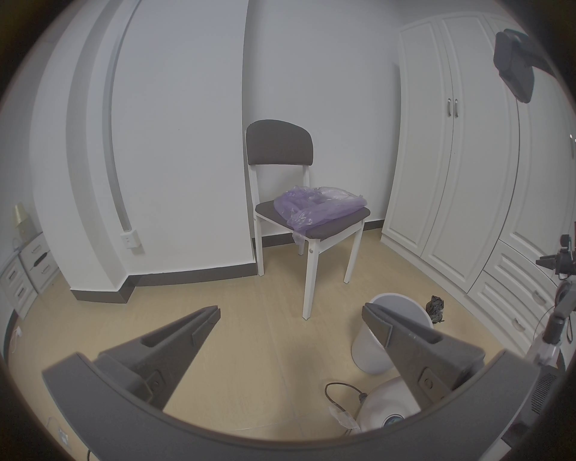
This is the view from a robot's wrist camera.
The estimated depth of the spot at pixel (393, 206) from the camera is 40.9 inches.
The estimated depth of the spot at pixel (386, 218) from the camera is 44.4 inches.
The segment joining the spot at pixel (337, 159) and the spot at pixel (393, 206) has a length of 21.9 inches.
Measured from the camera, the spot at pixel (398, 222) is 39.9 inches away.
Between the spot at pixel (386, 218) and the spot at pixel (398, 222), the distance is 5.0 inches.
